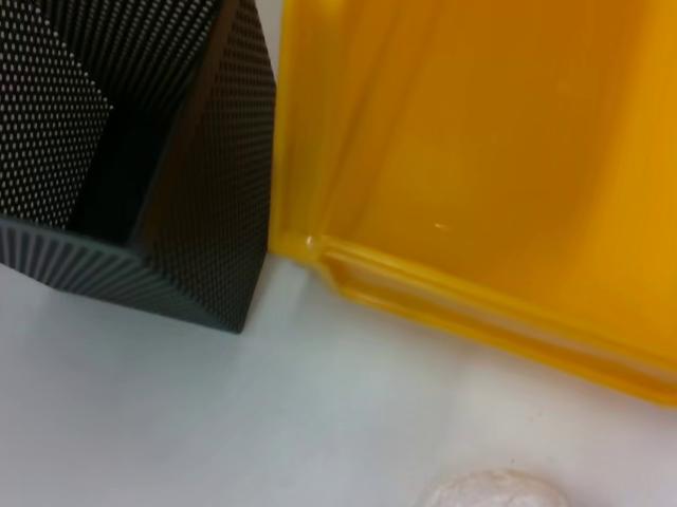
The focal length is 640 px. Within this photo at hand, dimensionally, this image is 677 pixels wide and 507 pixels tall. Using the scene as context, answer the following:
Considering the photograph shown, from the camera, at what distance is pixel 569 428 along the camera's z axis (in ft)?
0.700

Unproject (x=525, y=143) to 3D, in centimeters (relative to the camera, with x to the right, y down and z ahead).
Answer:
(6.7, -4.2, 24.0)

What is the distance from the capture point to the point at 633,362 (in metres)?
0.172

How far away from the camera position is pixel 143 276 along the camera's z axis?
146mm

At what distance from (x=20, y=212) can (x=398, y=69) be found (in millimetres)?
135

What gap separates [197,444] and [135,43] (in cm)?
12.9

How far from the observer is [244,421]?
217 millimetres

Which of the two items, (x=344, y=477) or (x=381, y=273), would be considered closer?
(x=381, y=273)

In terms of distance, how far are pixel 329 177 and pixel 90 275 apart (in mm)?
67

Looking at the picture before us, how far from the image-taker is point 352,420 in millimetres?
216

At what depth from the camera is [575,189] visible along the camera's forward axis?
9.25 inches

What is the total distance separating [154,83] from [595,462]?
0.190m

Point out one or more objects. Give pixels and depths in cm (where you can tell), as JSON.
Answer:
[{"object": "black mesh pen holder", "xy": [128, 158]}, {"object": "trash can", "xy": [476, 158], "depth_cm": 23.9}, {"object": "paper ball", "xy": [492, 491], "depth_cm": 20.8}]

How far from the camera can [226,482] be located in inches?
8.34

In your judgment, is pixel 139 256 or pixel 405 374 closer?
pixel 139 256

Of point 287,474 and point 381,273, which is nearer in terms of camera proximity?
point 381,273

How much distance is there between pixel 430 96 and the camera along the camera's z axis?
0.807 ft

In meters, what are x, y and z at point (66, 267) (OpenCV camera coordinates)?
(-0.071, 0.003, 0.165)
